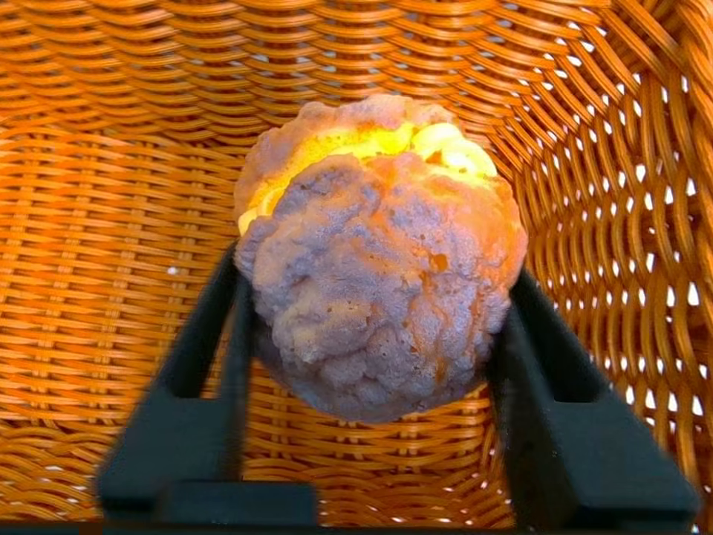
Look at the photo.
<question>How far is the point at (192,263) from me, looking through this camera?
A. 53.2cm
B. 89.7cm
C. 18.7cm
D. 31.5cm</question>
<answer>C.</answer>
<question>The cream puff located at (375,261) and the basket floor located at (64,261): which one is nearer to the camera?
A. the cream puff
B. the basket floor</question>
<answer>A.</answer>
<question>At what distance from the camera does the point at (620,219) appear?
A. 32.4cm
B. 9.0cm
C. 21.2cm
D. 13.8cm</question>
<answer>D.</answer>
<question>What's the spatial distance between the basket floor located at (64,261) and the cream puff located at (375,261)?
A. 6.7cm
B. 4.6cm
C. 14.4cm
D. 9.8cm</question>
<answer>C.</answer>
